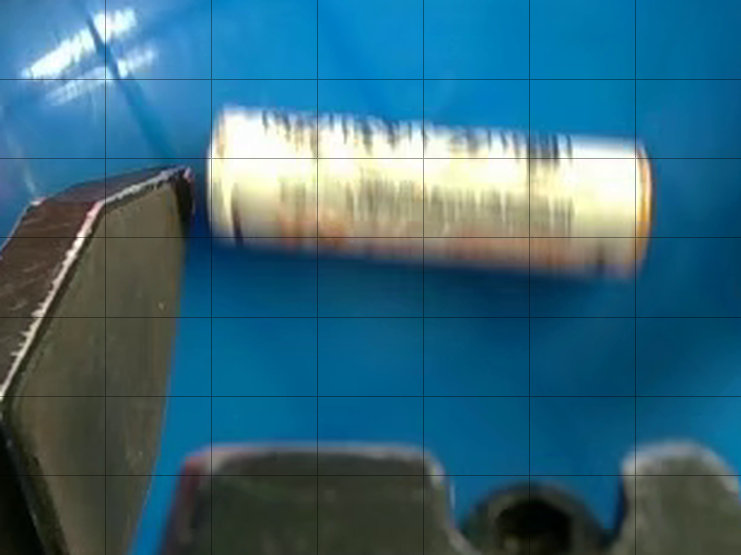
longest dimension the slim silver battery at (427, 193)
2 in.

